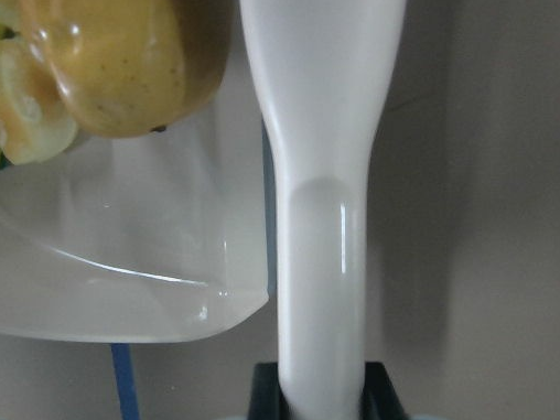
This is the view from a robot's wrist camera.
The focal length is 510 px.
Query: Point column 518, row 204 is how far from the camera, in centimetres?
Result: 19 centimetres
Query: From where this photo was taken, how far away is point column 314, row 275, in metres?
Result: 0.13 metres
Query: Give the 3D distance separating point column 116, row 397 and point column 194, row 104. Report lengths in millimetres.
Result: 166 millimetres
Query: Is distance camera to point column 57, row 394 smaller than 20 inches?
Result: Yes
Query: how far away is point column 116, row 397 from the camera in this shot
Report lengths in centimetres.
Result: 26 centimetres
